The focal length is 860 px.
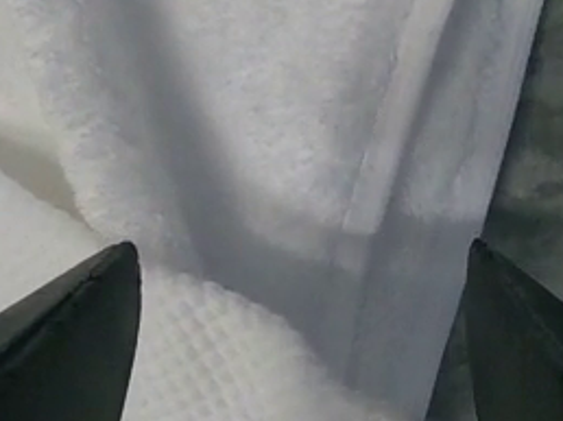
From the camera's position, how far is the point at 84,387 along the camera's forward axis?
11.9 cm

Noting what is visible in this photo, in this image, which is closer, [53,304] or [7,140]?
[53,304]

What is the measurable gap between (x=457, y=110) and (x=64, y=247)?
4.03 inches

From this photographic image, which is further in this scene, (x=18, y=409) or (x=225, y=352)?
(x=225, y=352)

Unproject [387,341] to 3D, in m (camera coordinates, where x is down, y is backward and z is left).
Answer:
(0.033, -0.216, -0.027)

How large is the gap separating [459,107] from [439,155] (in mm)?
12

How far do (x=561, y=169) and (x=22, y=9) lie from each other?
12.3 cm

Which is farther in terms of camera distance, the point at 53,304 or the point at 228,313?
the point at 228,313

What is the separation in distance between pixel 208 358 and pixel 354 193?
50 millimetres

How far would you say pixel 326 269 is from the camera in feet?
0.679

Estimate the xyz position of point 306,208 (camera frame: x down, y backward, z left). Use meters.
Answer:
(-0.001, -0.202, -0.006)

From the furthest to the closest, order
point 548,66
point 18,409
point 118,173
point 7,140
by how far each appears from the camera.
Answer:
1. point 7,140
2. point 118,173
3. point 548,66
4. point 18,409

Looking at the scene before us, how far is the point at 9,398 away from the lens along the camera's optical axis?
9.3cm

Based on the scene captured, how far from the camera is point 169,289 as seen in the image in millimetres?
190

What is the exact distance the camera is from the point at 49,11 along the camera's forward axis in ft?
0.618

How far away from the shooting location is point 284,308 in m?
0.214

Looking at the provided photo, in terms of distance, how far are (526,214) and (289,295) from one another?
6.1 cm

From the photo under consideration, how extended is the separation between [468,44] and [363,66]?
2.3 cm

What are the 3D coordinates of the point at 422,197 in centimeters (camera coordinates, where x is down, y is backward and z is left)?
(-0.3, -19.6, -3.2)

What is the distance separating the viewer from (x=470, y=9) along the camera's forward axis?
0.575 feet

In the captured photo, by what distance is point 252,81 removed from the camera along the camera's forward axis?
19.1 cm

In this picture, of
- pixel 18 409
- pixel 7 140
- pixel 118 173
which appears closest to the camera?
pixel 18 409

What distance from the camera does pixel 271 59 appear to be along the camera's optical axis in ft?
0.618
